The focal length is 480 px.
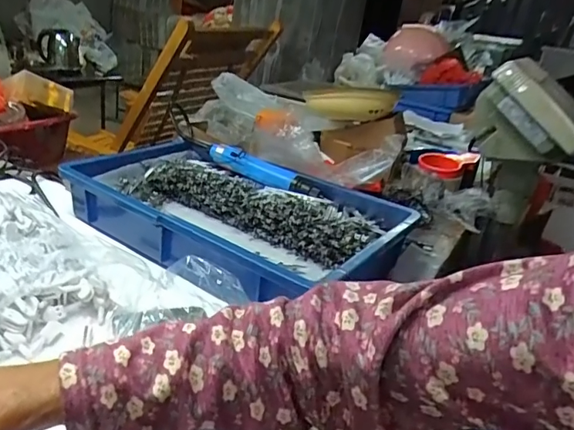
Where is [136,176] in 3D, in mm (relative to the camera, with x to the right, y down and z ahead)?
(-255, -65, 783)

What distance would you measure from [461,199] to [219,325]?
0.690 m

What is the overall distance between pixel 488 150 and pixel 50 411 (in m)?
0.723

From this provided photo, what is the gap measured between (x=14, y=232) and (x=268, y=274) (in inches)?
10.86

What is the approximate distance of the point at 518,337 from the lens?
0.231 metres

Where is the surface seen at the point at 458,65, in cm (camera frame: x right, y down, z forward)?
(56.7, -50.1, 167.2)

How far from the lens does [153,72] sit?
1718mm

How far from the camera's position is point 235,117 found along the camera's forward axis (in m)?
1.178

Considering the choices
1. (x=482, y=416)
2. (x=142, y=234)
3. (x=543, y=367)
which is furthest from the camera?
(x=142, y=234)

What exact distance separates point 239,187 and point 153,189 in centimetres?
17.0

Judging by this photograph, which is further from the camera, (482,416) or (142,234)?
(142,234)

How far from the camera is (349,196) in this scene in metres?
0.736

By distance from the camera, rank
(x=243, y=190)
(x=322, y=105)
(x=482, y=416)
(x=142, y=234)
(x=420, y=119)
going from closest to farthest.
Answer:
(x=482, y=416), (x=142, y=234), (x=243, y=190), (x=322, y=105), (x=420, y=119)

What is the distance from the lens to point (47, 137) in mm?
1323

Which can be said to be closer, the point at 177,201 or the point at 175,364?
the point at 175,364

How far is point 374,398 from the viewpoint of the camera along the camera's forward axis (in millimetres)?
265

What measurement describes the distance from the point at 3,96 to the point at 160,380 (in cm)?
109.9

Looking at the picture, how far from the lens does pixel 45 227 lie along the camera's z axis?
50.2 centimetres

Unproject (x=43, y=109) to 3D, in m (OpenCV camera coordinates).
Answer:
(-0.638, -0.277, 1.191)

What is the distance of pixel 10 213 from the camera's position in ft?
1.610

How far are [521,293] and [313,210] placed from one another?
1.401 ft

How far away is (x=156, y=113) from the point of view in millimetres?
1742

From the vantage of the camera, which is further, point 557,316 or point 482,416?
point 482,416
